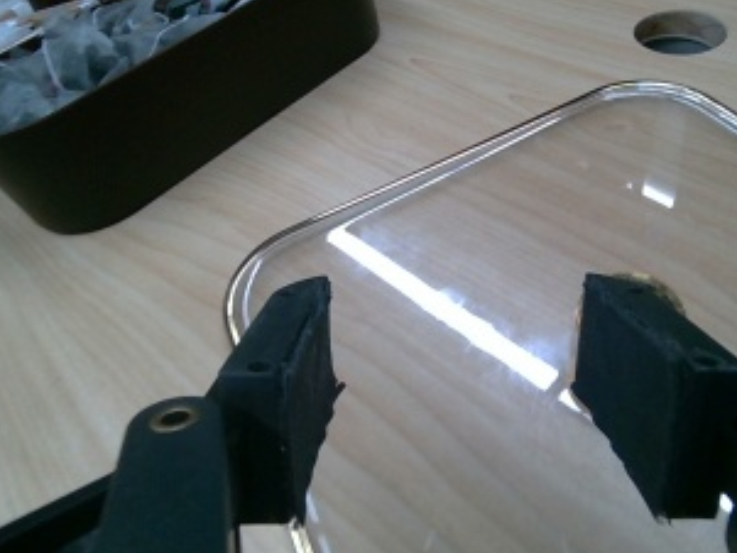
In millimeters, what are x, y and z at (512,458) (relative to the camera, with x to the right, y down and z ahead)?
(48, 60, 171)

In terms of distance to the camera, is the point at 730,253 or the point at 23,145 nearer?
the point at 730,253

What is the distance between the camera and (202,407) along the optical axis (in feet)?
0.214

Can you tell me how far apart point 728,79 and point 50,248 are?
365mm

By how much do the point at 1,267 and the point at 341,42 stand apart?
8.90 inches

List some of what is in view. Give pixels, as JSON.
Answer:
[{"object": "knob", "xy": [642, 282]}]

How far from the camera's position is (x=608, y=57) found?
294 mm

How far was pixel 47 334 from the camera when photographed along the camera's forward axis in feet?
0.827

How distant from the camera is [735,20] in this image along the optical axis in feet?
0.954

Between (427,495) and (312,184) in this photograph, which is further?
(312,184)

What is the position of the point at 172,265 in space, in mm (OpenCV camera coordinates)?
(-93, -5, 262)

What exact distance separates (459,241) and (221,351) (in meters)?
0.111

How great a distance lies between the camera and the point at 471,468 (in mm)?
173

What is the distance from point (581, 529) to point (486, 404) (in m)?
0.049

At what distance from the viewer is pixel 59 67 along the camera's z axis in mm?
298

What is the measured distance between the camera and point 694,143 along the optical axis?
23.9 centimetres

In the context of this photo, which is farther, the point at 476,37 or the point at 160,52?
the point at 476,37

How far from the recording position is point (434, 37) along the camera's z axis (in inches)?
13.51
